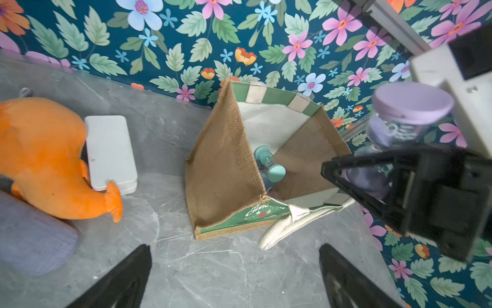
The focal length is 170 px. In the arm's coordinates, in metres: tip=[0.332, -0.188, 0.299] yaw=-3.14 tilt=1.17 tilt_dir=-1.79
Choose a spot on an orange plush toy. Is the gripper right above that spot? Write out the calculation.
Orange plush toy: pixel (43, 132)
Going straight down, the gripper lands at: (163, 281)
Gap right in the picture ≈ -0.218 m
Gap up in the picture ≈ 0.157 m
Picture right, in the arm's axes = (cos(yaw), sin(yaw)) = (cos(-3.14), sin(-3.14)) = (-1.000, -0.002)
Picture up, in the arm's axes = (-sin(yaw), cos(yaw)) = (0.002, -1.000)
Move = gap right × picture right + gap up × picture up = -0.218 × (-1.000, -0.002) + 0.157 × (0.002, -1.000) = (0.218, -0.157) m
Goal = tip + move = (0.332, -0.188) + (0.218, -0.157) = (0.550, -0.345) m
Distance to move = √(0.218² + (-0.157)²) = 0.269 m
Lined up (within 0.02 m)? 0.269 ≥ 0.02, so no
